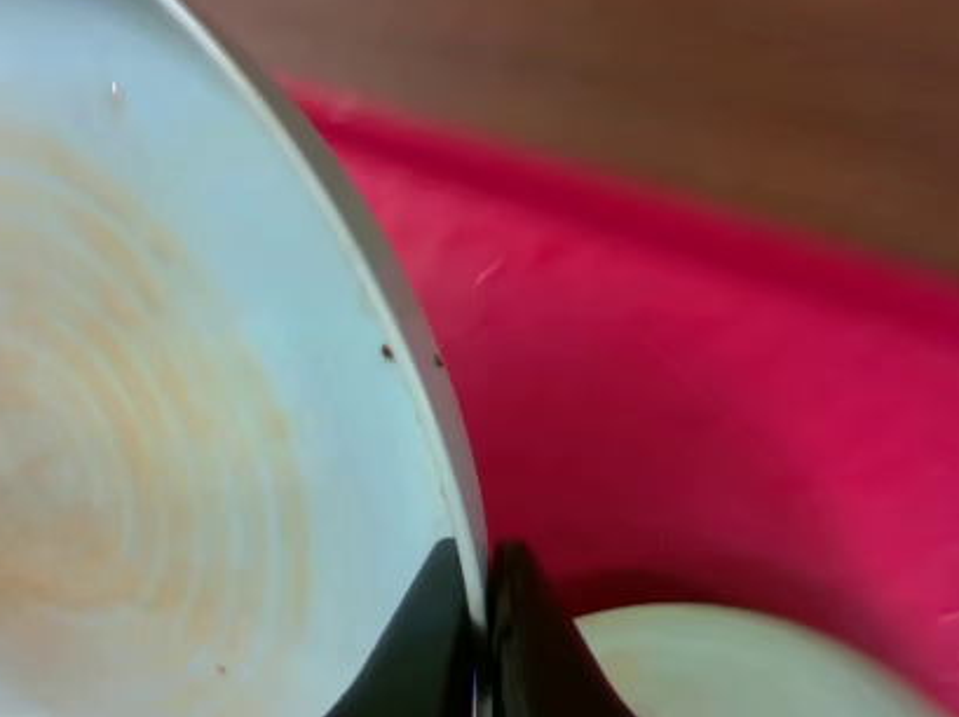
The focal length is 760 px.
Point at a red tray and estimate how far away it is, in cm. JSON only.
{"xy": [798, 436], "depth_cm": 23.6}
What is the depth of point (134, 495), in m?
0.118
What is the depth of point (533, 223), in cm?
25.9
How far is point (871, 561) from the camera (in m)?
0.226
